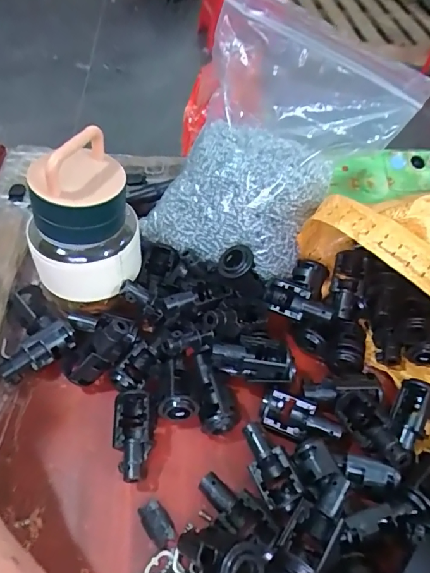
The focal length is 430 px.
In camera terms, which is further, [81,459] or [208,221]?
[208,221]

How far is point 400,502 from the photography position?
0.827ft

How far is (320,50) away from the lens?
0.993 ft

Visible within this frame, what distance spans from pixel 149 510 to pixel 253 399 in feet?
0.329

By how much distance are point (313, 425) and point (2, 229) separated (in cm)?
30.2

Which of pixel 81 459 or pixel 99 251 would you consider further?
pixel 99 251

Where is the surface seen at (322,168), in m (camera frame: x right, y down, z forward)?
(0.081, -0.089, 0.317)

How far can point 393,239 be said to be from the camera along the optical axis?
249 mm

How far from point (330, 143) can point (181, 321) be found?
0.175 meters

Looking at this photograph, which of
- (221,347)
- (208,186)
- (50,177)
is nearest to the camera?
(50,177)

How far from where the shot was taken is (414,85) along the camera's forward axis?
12.03 inches

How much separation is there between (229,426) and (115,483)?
79mm

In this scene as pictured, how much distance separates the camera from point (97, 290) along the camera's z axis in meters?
0.310

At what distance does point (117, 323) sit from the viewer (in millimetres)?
280

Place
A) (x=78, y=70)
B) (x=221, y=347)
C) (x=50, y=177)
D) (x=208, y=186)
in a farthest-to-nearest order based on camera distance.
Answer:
1. (x=78, y=70)
2. (x=208, y=186)
3. (x=221, y=347)
4. (x=50, y=177)

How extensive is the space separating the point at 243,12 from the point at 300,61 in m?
0.054

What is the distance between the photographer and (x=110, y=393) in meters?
0.301

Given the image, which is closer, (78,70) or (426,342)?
(426,342)

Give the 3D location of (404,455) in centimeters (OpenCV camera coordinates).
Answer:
(11.1, 9.9, 25.1)

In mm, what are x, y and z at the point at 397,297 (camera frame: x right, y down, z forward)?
(138, 8, 321)

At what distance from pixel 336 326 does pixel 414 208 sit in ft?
0.351

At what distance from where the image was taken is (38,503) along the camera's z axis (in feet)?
0.847

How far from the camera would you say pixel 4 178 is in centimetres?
40.7
